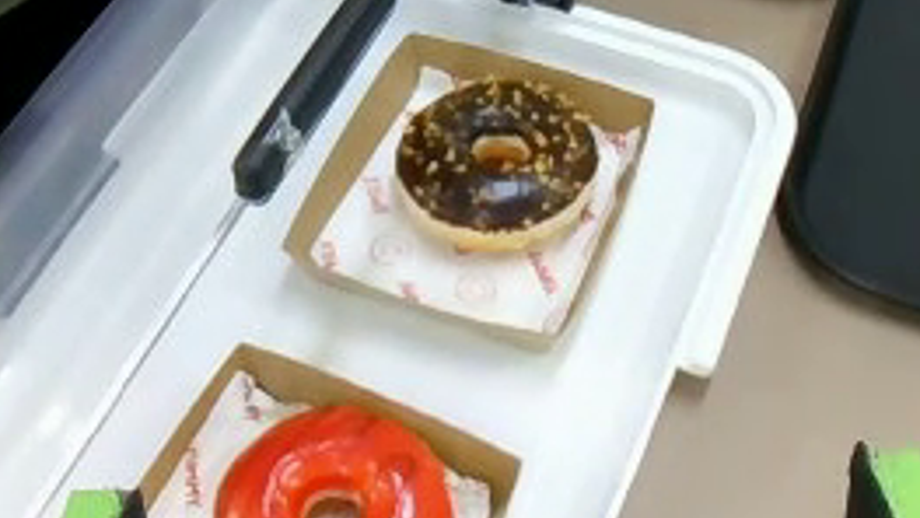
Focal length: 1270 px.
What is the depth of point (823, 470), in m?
0.502
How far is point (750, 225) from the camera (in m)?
0.561
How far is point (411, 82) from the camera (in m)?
0.623
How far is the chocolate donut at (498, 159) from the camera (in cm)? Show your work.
Real size ≈ 9.1 cm
Opposite edges: (397, 164), (596, 164)
Size in pixels = 596 - 397 = 199 px
Distance from the camera = focal length * real size / size in pixels = 1270 * 9.1 / 199 = 58.1 cm
